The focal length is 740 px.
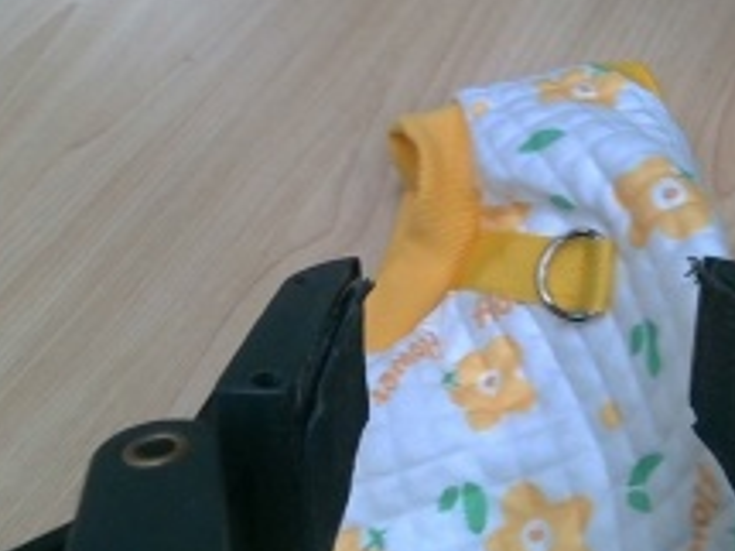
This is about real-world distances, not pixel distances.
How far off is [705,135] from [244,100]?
7.02 inches

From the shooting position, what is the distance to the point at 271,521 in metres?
0.075

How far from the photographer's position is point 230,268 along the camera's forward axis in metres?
0.271

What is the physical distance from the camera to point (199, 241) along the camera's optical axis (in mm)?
277

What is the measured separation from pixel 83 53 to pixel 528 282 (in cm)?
21.1

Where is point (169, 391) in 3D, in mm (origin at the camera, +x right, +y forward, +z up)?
(-65, 256, -39)

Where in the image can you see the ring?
(569, 275)

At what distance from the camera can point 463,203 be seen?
0.241 meters

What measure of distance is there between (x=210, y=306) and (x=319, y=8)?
13.5 centimetres

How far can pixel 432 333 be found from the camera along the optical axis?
235 millimetres

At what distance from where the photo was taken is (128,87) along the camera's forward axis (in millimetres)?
310

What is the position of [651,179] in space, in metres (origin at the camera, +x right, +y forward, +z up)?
(0.084, 0.212, 0.029)

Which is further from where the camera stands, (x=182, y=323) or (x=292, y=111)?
(x=292, y=111)

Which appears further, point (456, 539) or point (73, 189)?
point (73, 189)

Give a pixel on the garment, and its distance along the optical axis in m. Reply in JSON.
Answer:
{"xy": [586, 429], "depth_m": 0.205}

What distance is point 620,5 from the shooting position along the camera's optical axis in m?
0.294

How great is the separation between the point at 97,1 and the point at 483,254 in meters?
0.209

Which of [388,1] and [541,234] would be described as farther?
[388,1]

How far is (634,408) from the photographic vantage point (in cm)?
20.1
